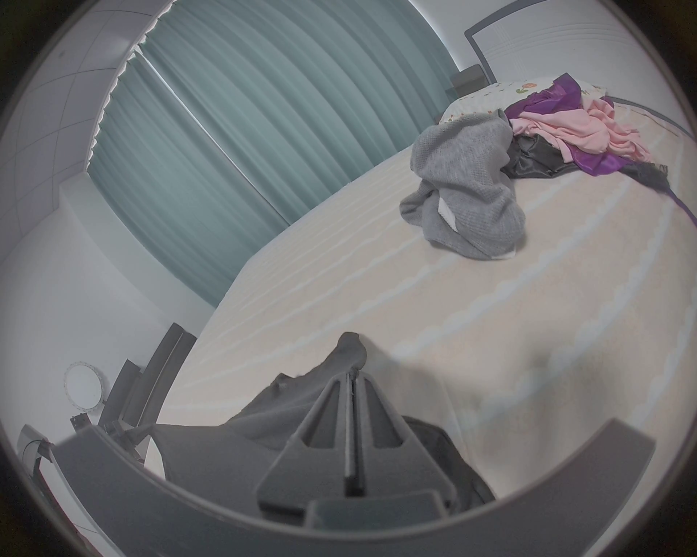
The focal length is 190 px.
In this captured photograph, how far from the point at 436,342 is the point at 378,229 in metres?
0.266

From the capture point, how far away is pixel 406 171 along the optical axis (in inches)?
21.16

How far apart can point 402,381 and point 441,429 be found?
52mm

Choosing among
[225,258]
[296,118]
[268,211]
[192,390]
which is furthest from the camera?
[225,258]

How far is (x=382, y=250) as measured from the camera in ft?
0.993

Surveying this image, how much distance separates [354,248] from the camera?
0.368 metres

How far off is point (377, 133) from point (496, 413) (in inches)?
57.97

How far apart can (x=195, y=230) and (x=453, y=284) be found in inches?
86.22

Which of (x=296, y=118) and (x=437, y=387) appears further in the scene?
(x=296, y=118)

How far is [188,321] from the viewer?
185.4cm

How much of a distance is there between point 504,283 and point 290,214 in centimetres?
151.5

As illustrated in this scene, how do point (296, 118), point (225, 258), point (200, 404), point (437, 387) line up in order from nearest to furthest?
point (437, 387)
point (200, 404)
point (296, 118)
point (225, 258)

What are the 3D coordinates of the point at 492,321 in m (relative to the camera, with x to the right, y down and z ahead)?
(0.119, 0.036, 0.131)

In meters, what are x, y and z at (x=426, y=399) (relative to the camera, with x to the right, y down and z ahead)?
(0.060, 0.093, 0.123)

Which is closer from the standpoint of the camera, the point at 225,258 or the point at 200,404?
the point at 200,404

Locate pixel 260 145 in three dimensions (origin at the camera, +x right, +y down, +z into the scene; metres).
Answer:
(-0.633, -0.958, 1.108)

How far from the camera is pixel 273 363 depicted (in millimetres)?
266

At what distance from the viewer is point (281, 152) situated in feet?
3.780

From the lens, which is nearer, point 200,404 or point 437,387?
point 437,387

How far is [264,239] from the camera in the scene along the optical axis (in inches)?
63.11

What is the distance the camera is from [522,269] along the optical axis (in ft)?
0.453

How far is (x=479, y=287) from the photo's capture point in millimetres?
157

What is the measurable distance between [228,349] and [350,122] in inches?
55.65
